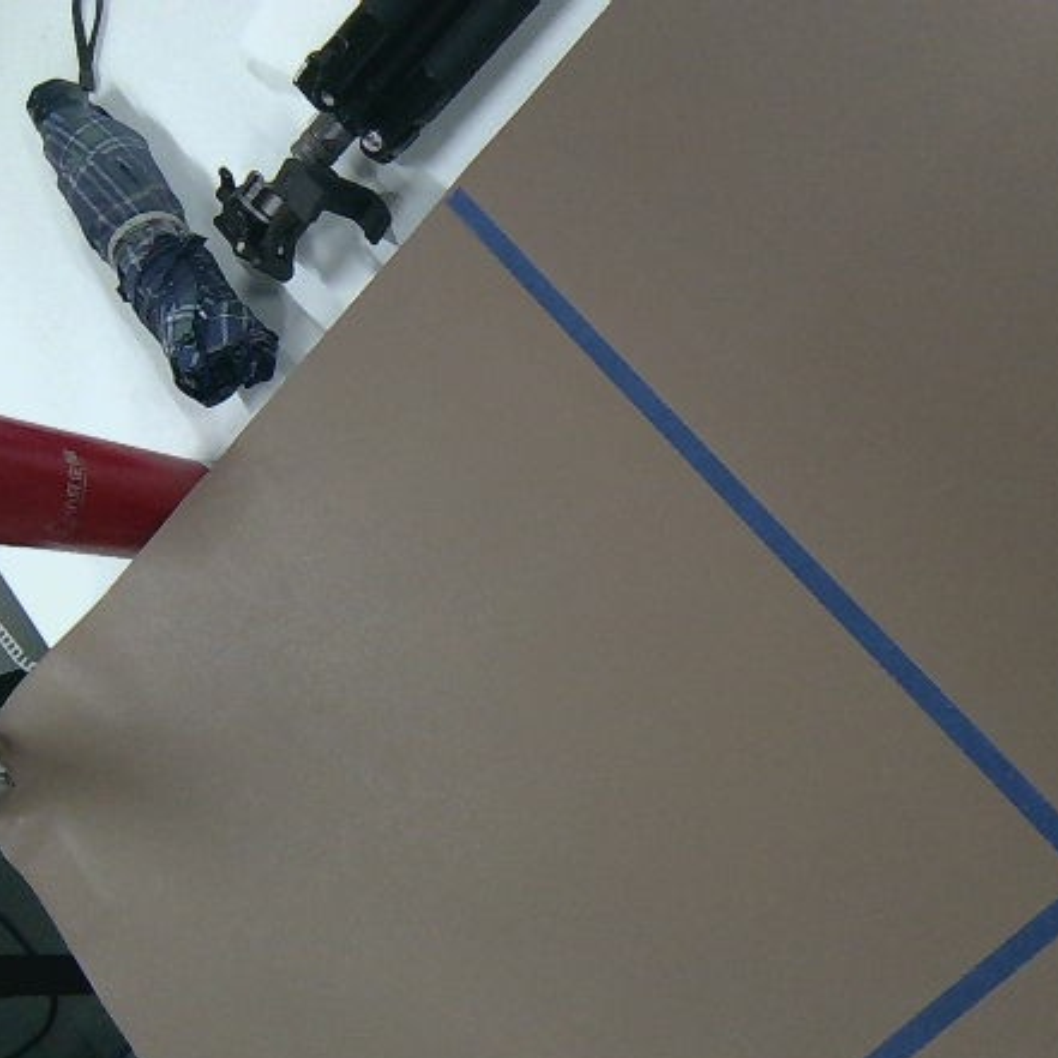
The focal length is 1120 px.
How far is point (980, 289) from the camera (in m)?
0.43
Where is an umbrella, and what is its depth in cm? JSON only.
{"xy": [219, 349], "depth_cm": 61.5}
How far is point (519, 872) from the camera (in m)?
0.48
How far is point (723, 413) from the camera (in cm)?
46.2
